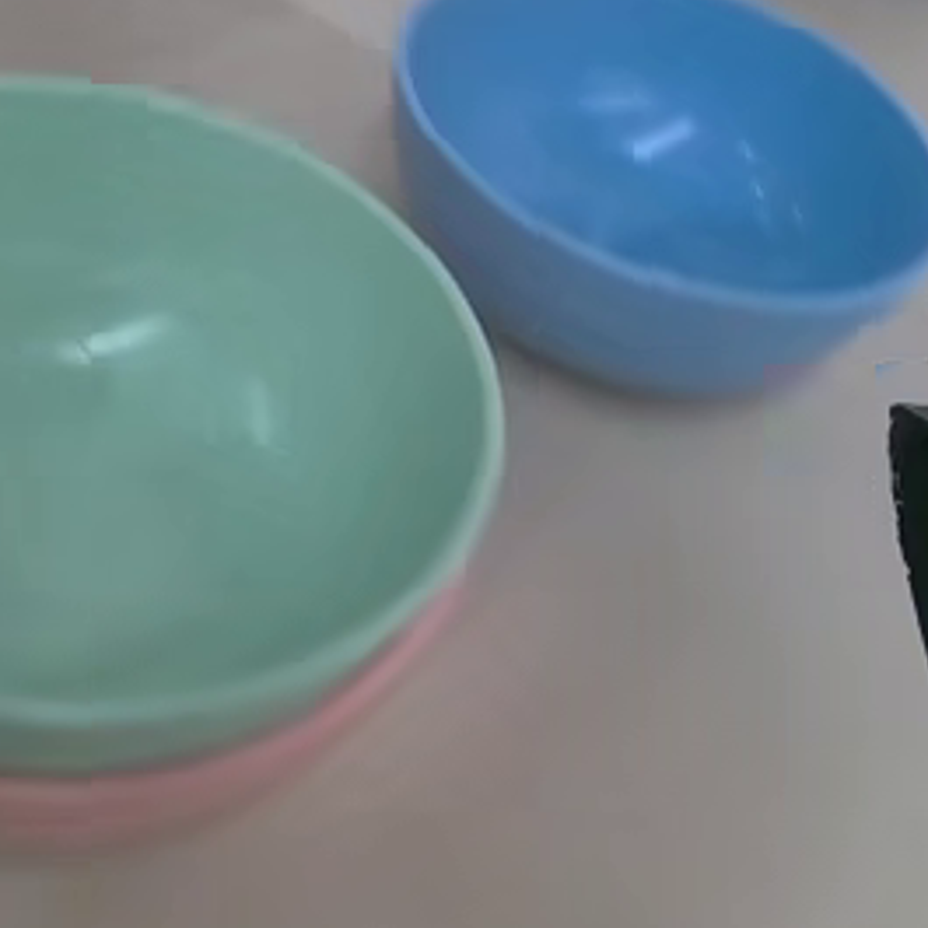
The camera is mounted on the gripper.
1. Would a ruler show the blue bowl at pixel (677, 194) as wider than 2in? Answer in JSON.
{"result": true}
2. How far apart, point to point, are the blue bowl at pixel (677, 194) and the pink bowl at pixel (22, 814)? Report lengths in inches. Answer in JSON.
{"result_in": 9.2}
